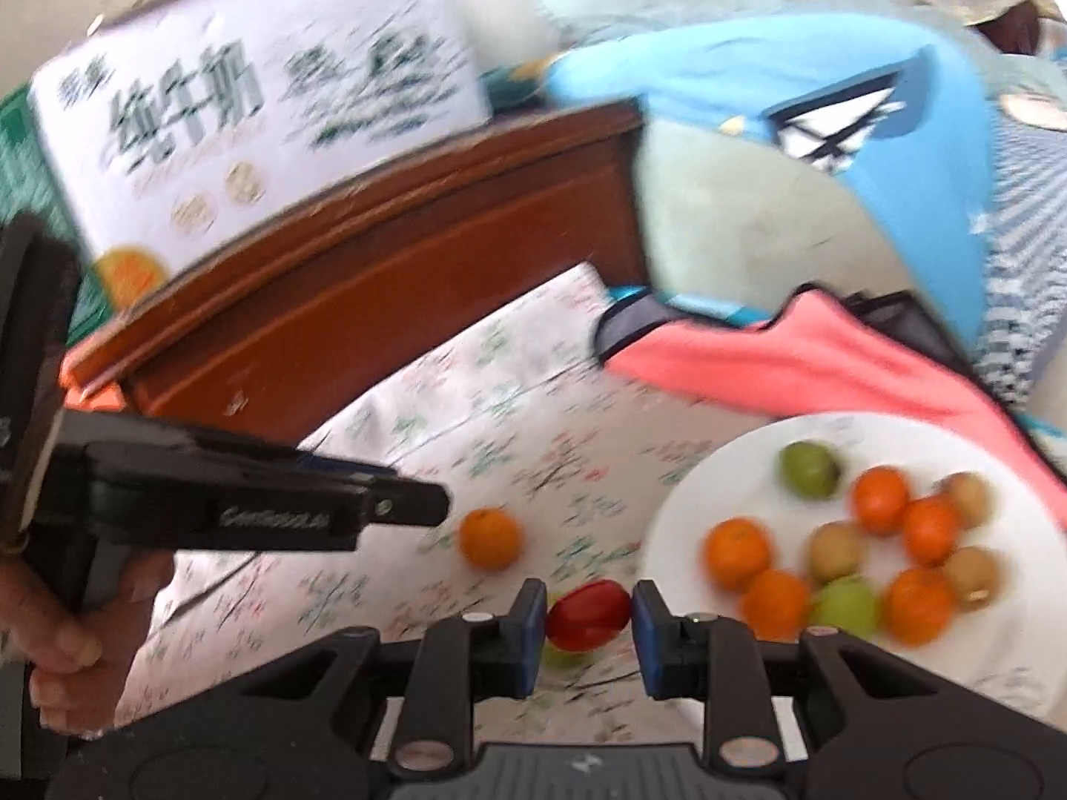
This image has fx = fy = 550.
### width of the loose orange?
34 mm

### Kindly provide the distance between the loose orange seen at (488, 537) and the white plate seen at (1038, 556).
265 mm

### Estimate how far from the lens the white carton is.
272 mm

